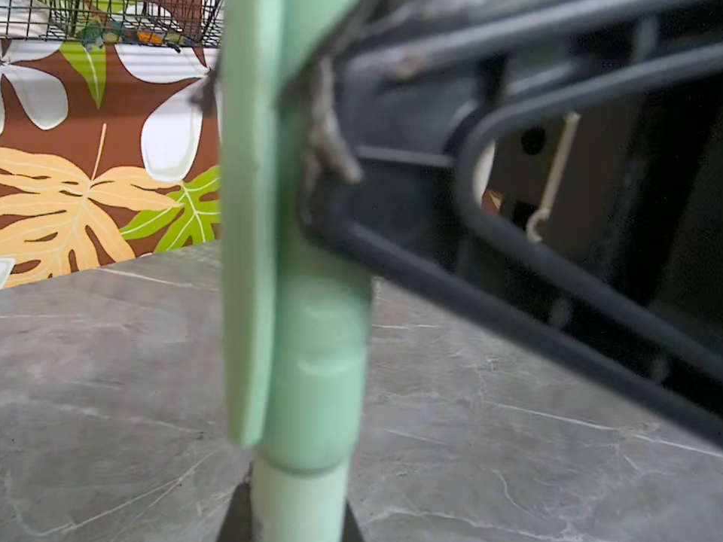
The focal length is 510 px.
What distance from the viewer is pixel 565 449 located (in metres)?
0.528

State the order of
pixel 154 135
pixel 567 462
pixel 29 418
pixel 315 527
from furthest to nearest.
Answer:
pixel 154 135
pixel 567 462
pixel 29 418
pixel 315 527

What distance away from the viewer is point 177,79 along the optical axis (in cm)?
55.5

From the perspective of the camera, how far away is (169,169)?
23.68 inches

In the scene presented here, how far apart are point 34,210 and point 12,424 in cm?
22.6

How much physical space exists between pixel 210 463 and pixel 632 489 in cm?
37.1

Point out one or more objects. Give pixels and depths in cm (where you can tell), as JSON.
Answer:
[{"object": "green pen", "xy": [300, 533], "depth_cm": 6.6}, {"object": "green cap", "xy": [288, 189]}]

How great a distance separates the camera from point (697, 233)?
7.3cm

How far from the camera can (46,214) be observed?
515 millimetres

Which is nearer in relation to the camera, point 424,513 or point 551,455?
point 424,513

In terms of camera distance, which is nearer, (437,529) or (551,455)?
(437,529)

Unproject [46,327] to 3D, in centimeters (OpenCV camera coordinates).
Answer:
(-32.0, 5.4, 47.9)

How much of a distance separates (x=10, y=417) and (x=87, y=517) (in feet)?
0.378

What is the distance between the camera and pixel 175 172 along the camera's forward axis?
61.1 centimetres

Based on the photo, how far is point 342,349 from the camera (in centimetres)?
5.7

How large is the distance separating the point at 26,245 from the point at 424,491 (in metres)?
0.466

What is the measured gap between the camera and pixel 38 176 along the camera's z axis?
1.610 feet

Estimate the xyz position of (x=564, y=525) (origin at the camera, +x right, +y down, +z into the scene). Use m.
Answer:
(0.157, 0.188, 0.453)
